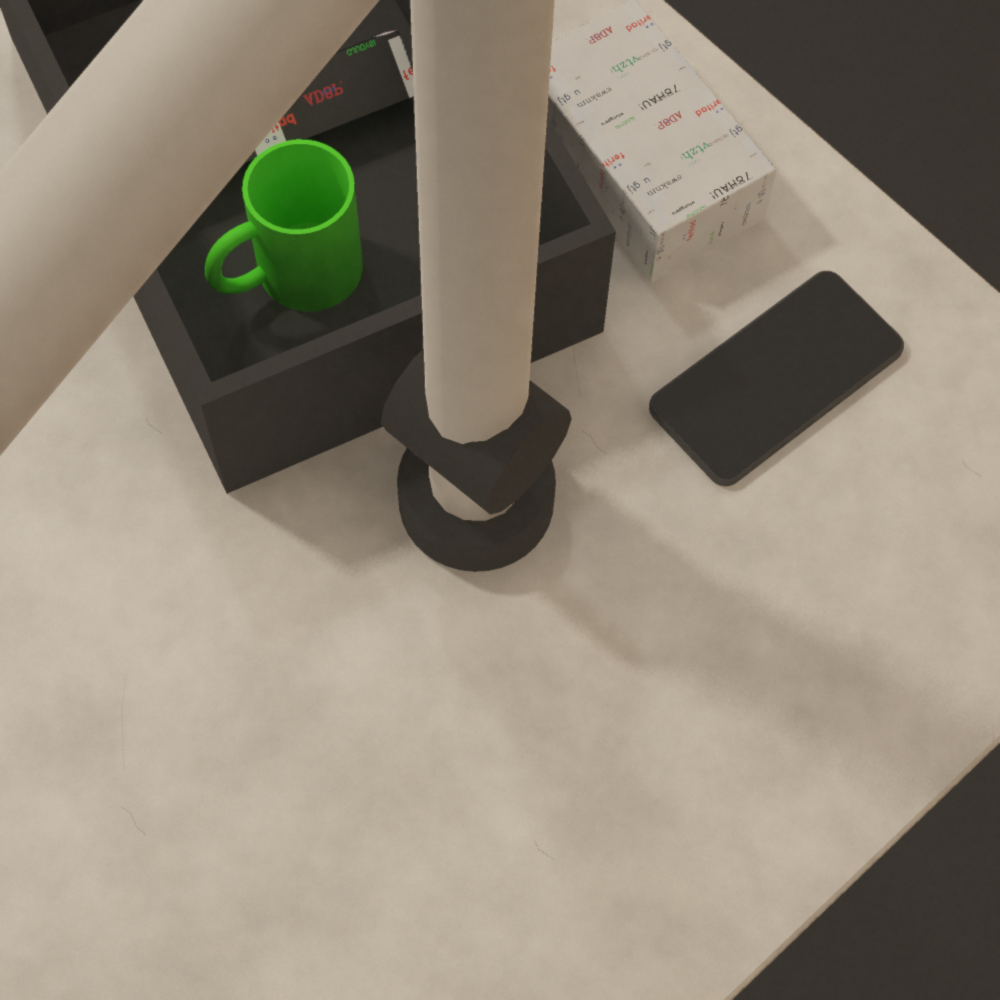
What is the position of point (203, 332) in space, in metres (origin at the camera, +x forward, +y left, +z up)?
(1.216, 0.188, 0.106)

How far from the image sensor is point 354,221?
117.3 centimetres

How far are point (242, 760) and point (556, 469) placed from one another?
261 millimetres

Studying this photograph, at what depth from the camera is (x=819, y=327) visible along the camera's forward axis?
47.90 inches

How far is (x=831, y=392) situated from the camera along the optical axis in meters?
1.198

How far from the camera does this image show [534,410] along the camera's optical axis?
3.403 feet

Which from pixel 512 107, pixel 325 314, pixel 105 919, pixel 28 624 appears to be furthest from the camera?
pixel 325 314

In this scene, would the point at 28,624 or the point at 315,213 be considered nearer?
the point at 28,624

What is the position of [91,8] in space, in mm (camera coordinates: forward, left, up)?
(1307, 278, 335)

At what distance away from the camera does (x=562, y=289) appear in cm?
114.5

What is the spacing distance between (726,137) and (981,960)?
110.4 cm

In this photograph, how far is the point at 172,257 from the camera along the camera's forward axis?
1238 mm

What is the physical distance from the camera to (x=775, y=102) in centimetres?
129.6

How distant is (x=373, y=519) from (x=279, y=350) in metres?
0.131

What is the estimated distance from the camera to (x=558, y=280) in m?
1.133

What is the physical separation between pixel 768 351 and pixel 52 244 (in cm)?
69.9

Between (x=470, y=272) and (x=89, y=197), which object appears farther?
(x=470, y=272)
